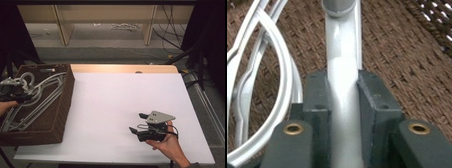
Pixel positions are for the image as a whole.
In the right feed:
What's farther from the viewpoint: the surface at (268, 33) or the surface at (424, 141)? Use a full sentence.
Of the surface at (268, 33) and the surface at (424, 141), the more remote from the camera is the surface at (268, 33).
The surface at (427, 43) is how far from the camera? Use a full sentence.
Seen from the camera, the surface at (427, 43) lies at a depth of 249 millimetres.
Checking: how far is the surface at (443, 142) from the surface at (230, 17)? Use a full sentence.
The direct distance between the surface at (443, 142) and the surface at (230, 17) works out to 260 millimetres.
